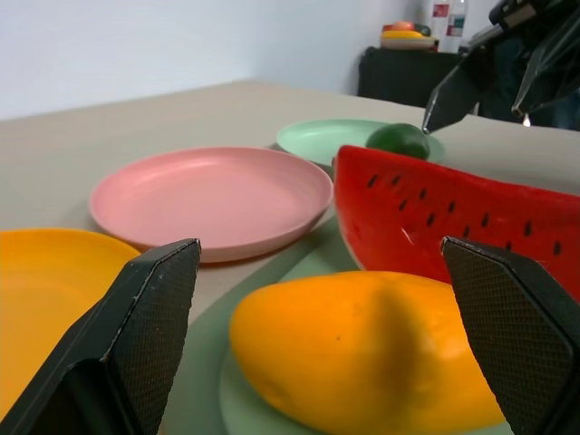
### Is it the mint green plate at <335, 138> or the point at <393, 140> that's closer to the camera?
The point at <393, 140>.

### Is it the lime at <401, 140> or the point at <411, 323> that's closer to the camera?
The point at <411, 323>.

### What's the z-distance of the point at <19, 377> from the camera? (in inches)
6.3 in.

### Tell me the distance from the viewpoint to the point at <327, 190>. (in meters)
0.305 m.

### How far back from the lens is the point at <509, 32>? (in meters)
0.204 m.

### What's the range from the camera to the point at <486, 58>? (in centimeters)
22.0 cm.

